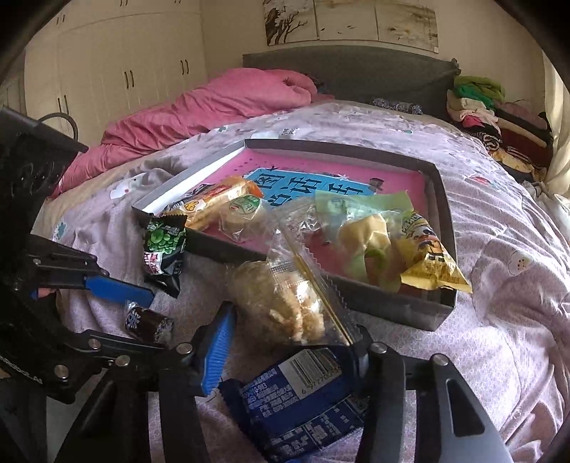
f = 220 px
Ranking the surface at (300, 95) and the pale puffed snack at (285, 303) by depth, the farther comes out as the surface at (300, 95).
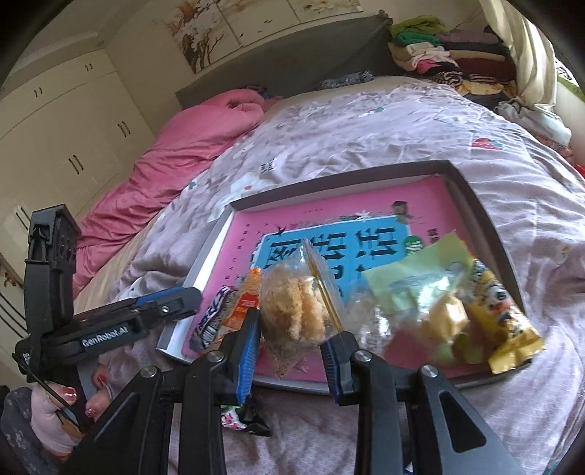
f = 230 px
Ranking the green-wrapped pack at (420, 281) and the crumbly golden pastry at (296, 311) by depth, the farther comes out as the green-wrapped pack.
